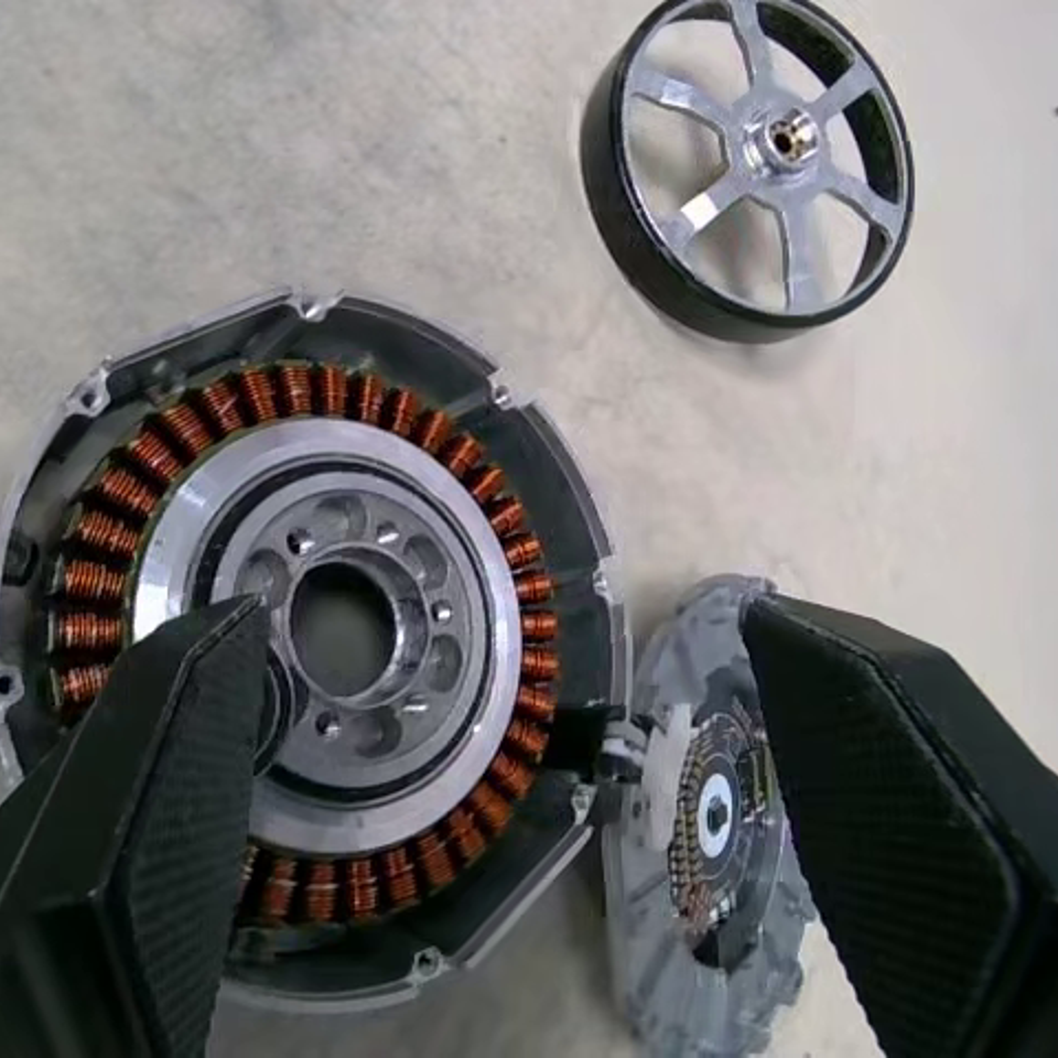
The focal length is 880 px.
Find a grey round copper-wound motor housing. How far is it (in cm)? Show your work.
Pixel: (408, 519)
Edges: (64, 403), (563, 867)
Span in pixels = √((563 - 64)² + (867 - 403)²) = 681 px
Real span ≈ 8.9 cm
Depth = focal length · real span / span in pixels = 880 · 8.9 / 681 = 11.5 cm
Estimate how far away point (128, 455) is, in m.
0.107
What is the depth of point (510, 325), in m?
0.174
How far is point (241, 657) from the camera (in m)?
0.091
